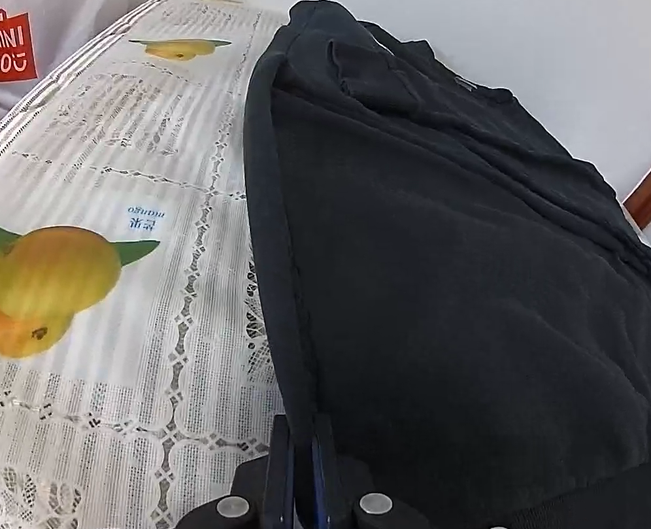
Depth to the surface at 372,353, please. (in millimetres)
148 millimetres.
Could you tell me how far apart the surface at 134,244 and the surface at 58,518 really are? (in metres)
0.101 metres.
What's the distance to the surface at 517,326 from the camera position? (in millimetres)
183 millimetres.
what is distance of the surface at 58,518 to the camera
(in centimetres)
7.1 centimetres.
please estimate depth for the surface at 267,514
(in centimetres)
6.9 centimetres.
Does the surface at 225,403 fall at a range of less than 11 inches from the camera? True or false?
True.
